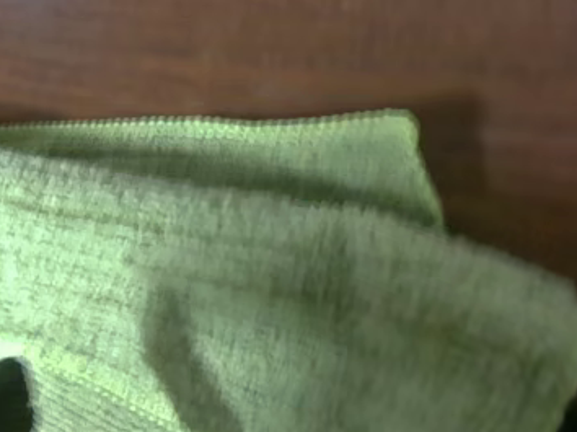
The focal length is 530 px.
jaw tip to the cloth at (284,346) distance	13 mm.
